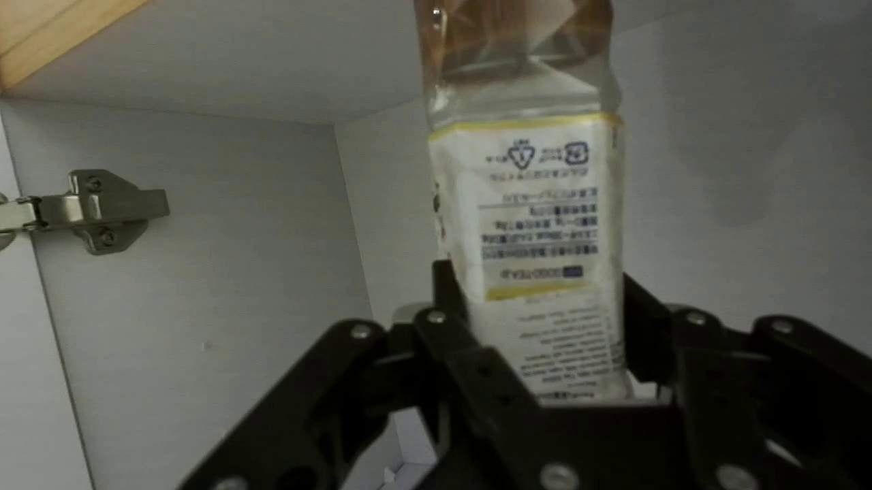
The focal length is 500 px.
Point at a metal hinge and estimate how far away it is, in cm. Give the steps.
Pixel: (116, 208)
Opposite edges: (85, 169), (85, 243)
Size in pixels = 243 - 169 = 74 px
True size ≈ 4.3 cm
Depth = focal length × true size / size in pixels = 500 × 4.3 / 74 = 29.1 cm
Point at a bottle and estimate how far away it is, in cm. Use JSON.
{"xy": [531, 203], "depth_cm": 13.4}
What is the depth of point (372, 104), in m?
0.426
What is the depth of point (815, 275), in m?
0.333
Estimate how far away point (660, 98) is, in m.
0.362
